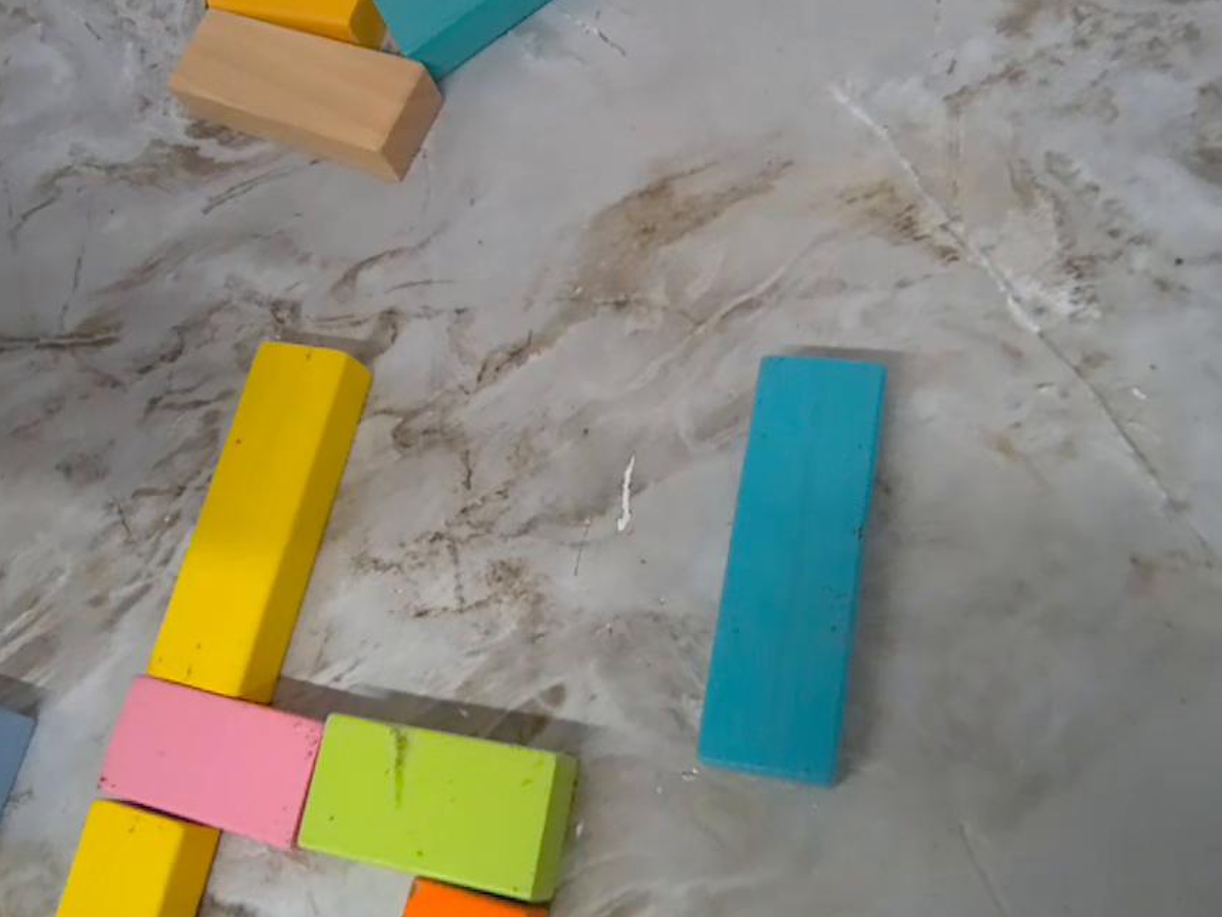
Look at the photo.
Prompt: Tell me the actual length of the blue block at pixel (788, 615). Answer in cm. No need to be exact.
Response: about 9 centimeters

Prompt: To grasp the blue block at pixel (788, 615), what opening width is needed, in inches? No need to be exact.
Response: about 1 inch

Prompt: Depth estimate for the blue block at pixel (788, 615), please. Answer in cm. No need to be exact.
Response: about 21 centimeters

